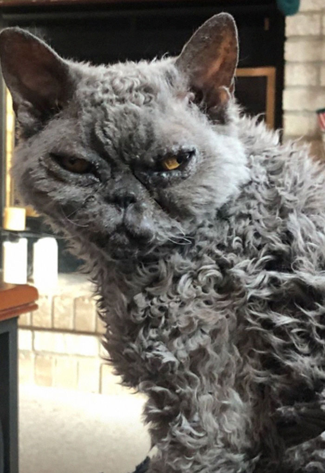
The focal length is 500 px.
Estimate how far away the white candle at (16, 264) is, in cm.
194.6
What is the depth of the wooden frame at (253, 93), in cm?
187.1
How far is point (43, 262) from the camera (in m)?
2.025
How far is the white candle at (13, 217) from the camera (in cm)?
201.8
